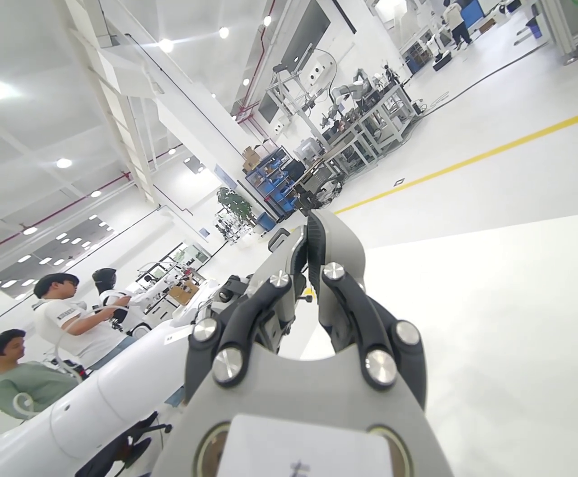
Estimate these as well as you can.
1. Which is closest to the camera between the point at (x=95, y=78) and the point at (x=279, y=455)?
The closer one is the point at (x=279, y=455).
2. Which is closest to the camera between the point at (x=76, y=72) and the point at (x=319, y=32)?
The closer one is the point at (x=76, y=72).
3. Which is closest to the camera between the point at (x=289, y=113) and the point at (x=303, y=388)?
The closer one is the point at (x=303, y=388).
